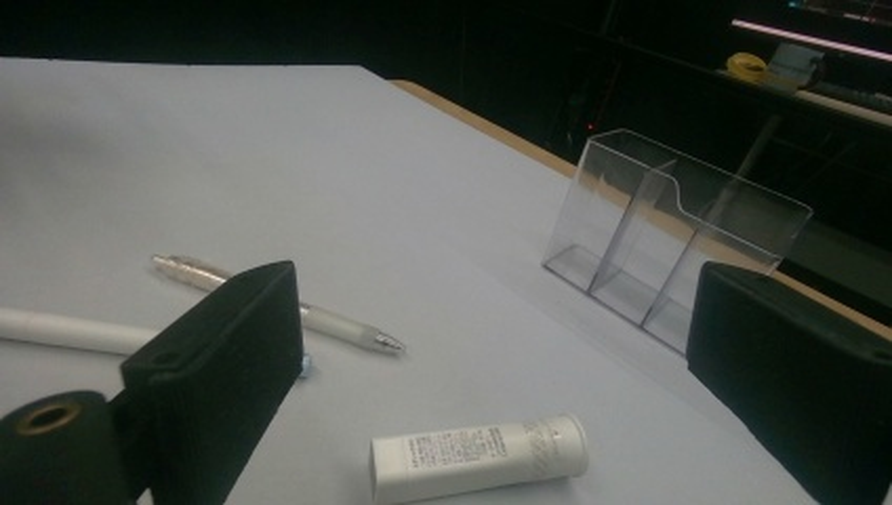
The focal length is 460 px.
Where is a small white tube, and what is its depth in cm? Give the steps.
Position in the image: (478, 455)
Endpoints: (371, 473), (588, 446)
Span in the image = sqrt((588 - 371)^2 + (473 - 446)^2) = 219 px
Real span: about 9.0 cm
Depth = focal length * real span / span in the image = 460 * 9.0 / 219 = 18.9 cm
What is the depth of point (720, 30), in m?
1.437
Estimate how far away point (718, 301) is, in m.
0.084
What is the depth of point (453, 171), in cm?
45.6
